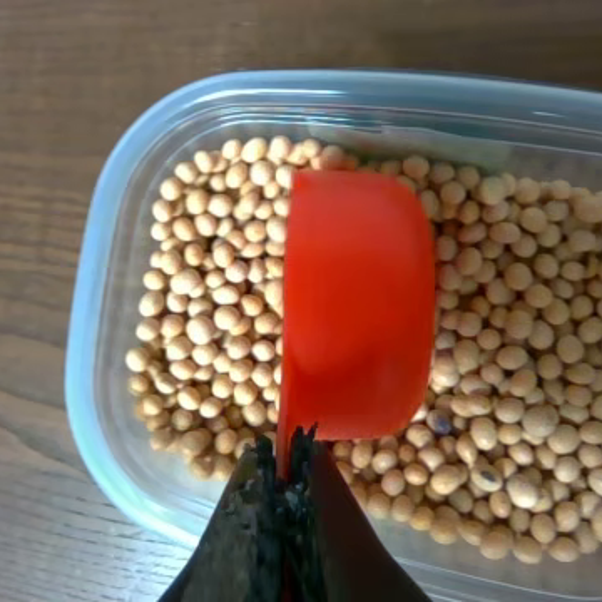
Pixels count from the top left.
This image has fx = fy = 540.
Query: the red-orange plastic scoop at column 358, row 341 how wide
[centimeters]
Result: Something like 3.0 cm.
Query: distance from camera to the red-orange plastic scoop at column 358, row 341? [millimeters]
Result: Its depth is about 104 mm.
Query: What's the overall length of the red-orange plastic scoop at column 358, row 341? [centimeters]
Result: Somewhere around 5.7 cm.
